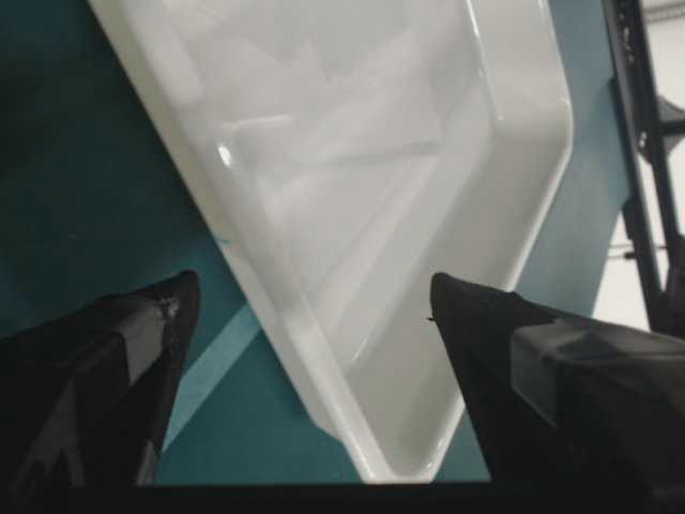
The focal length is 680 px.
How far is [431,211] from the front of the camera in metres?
0.360

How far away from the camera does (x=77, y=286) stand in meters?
0.187

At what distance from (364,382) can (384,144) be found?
4.48 inches

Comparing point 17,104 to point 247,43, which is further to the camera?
point 247,43

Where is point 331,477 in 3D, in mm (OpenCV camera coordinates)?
(1, 91, 277)

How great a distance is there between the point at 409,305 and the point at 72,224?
178mm

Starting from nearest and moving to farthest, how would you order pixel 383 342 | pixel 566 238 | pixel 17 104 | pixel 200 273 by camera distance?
pixel 17 104, pixel 200 273, pixel 383 342, pixel 566 238

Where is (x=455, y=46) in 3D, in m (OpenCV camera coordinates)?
(0.073, -0.120, 0.394)

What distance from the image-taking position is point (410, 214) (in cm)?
34.2

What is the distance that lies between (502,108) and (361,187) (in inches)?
6.76

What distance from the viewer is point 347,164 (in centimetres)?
29.7

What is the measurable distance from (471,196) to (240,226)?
0.761ft

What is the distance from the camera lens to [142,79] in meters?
0.182

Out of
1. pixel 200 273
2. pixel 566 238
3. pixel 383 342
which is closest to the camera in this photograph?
pixel 200 273

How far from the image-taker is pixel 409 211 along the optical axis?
0.341 m

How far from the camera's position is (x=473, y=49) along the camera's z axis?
416 mm

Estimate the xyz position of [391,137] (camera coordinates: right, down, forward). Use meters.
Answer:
(0.030, -0.056, 0.330)

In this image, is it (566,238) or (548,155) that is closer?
(548,155)

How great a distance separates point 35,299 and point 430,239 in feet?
0.727

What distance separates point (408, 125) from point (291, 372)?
0.156 m

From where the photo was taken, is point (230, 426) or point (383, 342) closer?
point (230, 426)

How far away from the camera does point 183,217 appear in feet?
0.721

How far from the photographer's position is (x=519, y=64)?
1.367 ft
